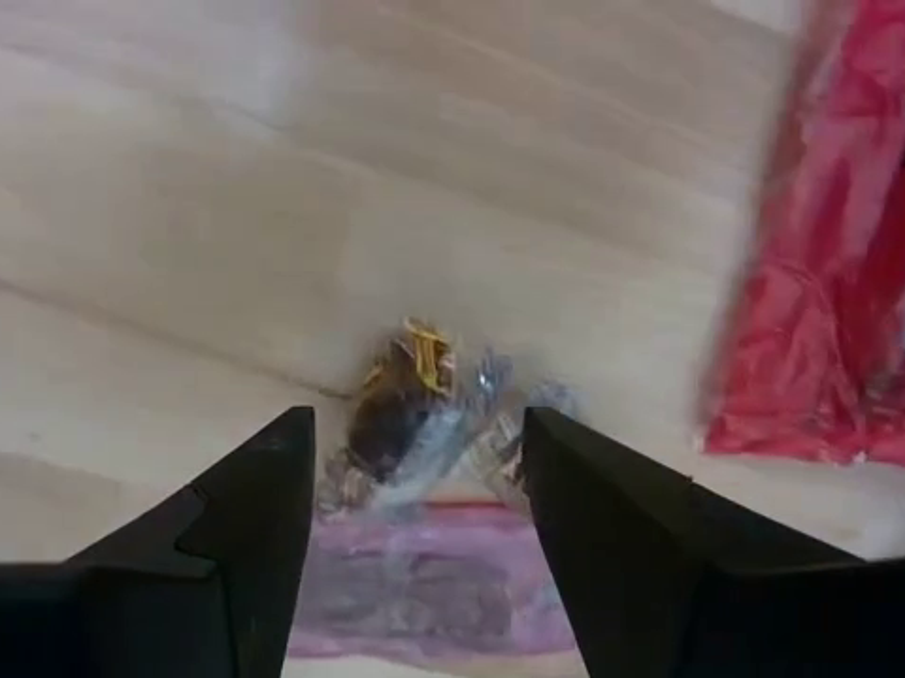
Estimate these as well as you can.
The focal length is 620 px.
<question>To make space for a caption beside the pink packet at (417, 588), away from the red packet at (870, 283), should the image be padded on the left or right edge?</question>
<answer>Left</answer>
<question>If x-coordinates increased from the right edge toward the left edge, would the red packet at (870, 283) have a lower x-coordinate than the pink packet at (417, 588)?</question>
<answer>Yes</answer>
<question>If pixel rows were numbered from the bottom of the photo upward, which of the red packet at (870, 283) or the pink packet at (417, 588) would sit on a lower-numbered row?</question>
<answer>The pink packet</answer>
